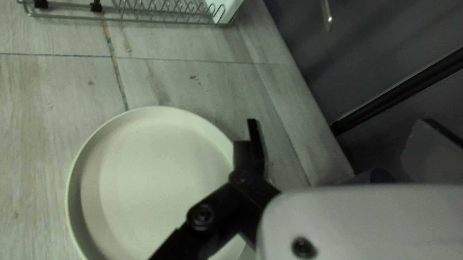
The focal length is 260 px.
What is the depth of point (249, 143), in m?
0.138
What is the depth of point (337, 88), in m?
0.697
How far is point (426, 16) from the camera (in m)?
0.528
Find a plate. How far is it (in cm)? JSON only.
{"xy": [153, 161], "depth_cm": 37.5}
